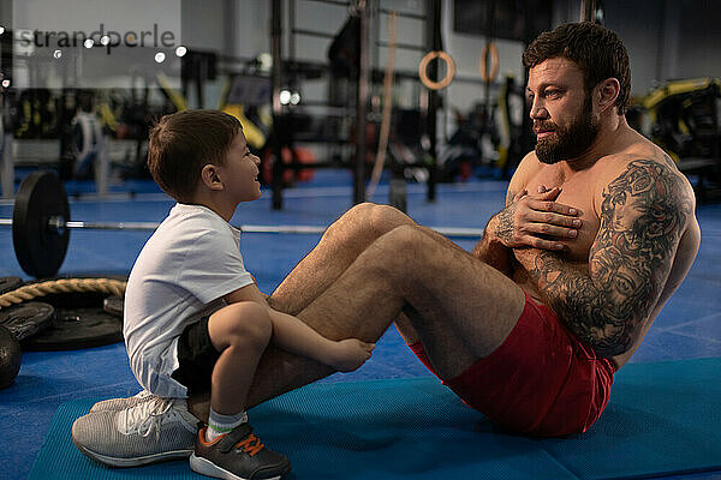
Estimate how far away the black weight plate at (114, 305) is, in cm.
231.1
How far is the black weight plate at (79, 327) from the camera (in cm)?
217.4
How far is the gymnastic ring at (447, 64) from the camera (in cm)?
490.2
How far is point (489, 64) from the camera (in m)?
4.484
